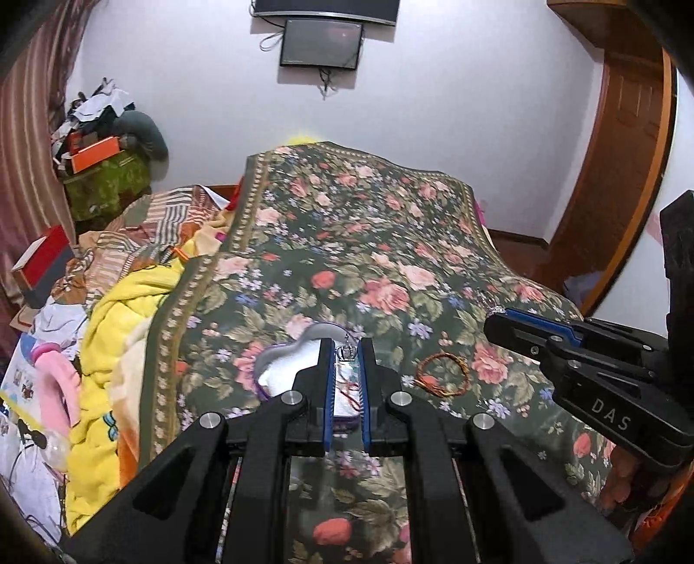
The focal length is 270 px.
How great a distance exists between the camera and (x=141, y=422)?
19.3 centimetres

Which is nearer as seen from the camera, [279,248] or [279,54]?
[279,248]

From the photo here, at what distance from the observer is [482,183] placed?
5.276ft

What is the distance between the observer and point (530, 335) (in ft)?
0.39

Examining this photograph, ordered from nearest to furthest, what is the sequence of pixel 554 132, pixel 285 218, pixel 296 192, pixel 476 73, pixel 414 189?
pixel 285 218 < pixel 296 192 < pixel 414 189 < pixel 476 73 < pixel 554 132

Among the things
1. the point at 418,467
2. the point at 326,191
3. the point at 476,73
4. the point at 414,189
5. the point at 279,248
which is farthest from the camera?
the point at 476,73

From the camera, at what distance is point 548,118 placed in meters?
1.25

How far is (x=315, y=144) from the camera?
763 mm

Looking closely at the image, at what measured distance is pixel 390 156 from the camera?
4.812ft

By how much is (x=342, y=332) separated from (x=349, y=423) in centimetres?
9.2

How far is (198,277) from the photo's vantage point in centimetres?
33.1

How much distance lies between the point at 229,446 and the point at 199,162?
5.610ft

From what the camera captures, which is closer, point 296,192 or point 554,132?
point 296,192

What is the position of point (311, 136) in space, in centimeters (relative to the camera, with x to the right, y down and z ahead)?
(-20.7, -80.5, 134.4)

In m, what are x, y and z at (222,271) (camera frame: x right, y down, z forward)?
(-0.170, -0.011, 0.332)

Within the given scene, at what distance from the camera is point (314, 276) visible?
0.33 metres

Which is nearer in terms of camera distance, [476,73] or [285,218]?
[285,218]

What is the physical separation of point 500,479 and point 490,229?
2171 millimetres

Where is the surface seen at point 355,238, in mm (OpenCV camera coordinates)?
(13, -74, 476)

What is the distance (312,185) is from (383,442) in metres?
0.68

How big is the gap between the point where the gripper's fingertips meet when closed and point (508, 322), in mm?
92

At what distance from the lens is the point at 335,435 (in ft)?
0.66

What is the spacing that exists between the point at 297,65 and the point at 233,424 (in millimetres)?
1483

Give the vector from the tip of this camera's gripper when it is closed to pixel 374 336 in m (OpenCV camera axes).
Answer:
(0.029, 0.027, 0.156)

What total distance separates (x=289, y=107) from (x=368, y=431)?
1540 millimetres

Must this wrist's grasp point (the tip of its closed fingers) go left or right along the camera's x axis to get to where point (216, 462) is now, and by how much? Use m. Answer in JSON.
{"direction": "left", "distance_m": 0.034}

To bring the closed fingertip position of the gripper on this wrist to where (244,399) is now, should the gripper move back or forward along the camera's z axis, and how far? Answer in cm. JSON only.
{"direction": "forward", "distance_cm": 8.1}
